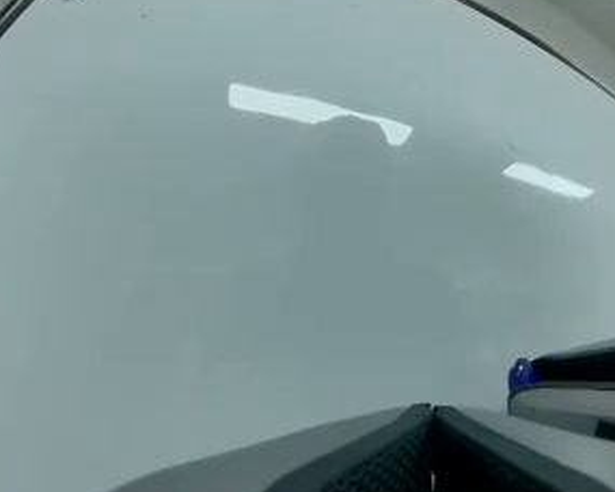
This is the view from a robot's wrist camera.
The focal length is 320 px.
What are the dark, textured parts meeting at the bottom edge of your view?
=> They are the fingers of my gripper.
Of the spot at x=316, y=346 and the spot at x=391, y=78, which is a longer way from the camera?
=> The spot at x=391, y=78 is further away.
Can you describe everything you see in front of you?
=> A smooth, glossy, pale grey-white surface fills most of my view, with bright light reflections and a faint dark shadowy reflection on it. Dark textured gripper fingers with grey sides come in from the bottom edge. At the lower right there is part of a grey and black object with a small blue piece on it.
depth of the spot at x=529, y=190
No need to be exact.
=> I'd estimate 23cm.
Quick sanity check: the board at x=216, y=234 more than 7cm out from the camera? Return a boolean.
=> true
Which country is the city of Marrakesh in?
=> Marrakesh is in Morocco.
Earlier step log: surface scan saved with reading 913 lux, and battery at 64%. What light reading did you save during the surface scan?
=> 913 lux
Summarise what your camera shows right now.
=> My camera shows my gripper's fingers in front of a shiny, pale surface that reflects bright lights, with part of a grey and black object at the lower right.
